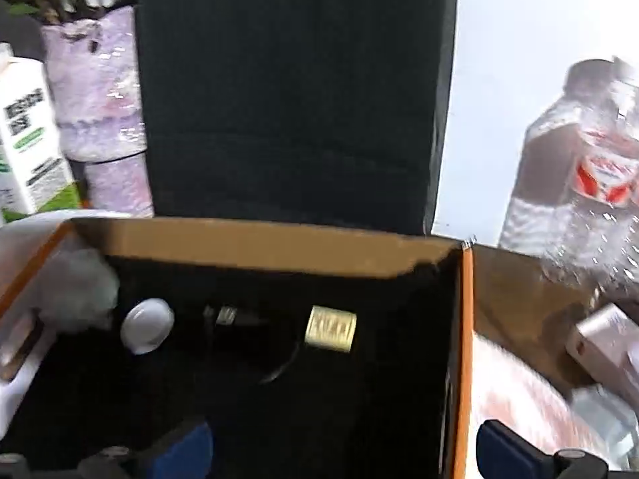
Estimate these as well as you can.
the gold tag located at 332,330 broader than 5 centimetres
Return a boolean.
False

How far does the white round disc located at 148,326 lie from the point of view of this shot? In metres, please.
0.347 metres.

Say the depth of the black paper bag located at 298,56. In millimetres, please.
329 millimetres.

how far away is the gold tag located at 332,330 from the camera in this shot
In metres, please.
0.338 metres.

